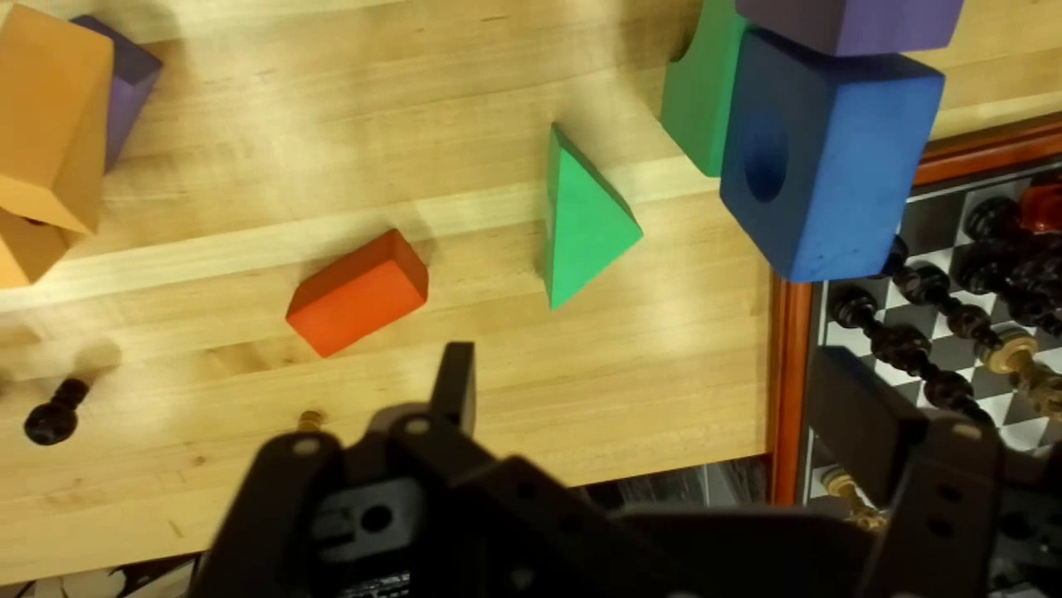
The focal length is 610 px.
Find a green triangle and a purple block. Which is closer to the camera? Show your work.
Green triangle: at (591, 227), depth ≈ 33.4 cm
Purple block: at (846, 27), depth ≈ 17.6 cm
Comparison: 17.6 < 33.4
Closer to the camera: purple block
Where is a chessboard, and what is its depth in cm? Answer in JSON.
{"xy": [942, 202], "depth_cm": 37.1}
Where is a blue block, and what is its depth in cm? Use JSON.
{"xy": [831, 115], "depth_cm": 19.2}
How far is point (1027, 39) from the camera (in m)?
0.340
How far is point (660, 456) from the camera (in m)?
0.508
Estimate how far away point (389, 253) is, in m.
0.341
